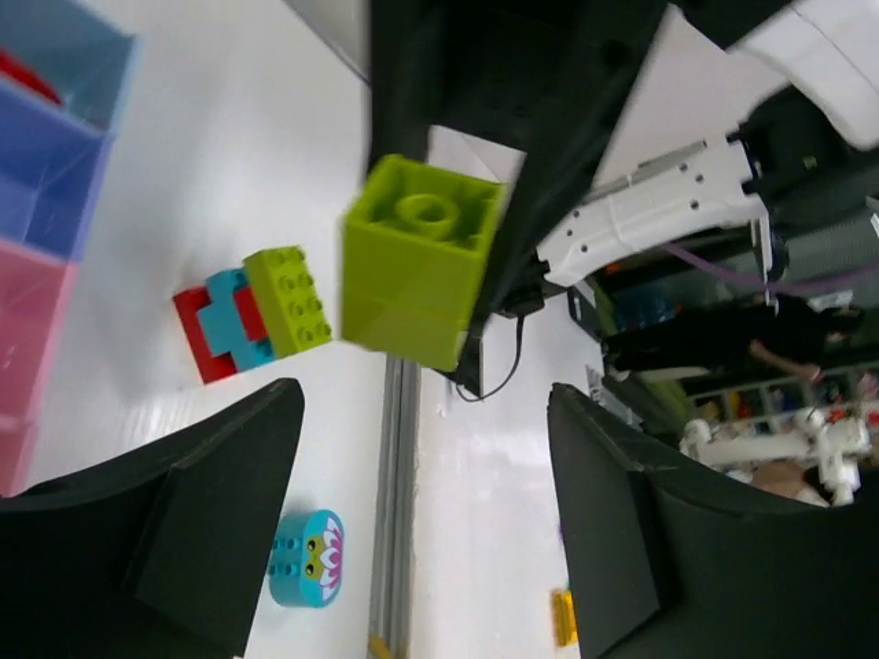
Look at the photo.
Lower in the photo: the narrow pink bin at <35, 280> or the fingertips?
the fingertips
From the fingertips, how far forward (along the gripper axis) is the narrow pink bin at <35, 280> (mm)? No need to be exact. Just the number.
92
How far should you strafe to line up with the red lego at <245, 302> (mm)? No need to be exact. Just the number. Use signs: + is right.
-113
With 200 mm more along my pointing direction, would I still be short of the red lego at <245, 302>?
no
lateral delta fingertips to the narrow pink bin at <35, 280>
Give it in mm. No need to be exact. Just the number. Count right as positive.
-182
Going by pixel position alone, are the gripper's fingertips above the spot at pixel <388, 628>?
yes
